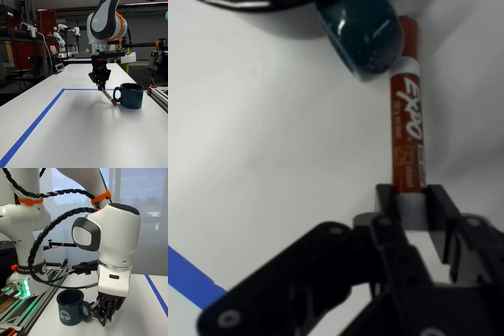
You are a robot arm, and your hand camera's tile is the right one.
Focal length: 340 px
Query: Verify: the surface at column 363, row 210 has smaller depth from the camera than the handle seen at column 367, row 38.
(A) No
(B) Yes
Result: (A)
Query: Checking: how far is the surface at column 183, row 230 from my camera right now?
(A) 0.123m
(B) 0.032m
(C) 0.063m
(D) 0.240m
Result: (D)
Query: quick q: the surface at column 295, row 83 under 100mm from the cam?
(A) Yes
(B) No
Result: (B)
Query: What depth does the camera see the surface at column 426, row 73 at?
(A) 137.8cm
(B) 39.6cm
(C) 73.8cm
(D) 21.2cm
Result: (D)
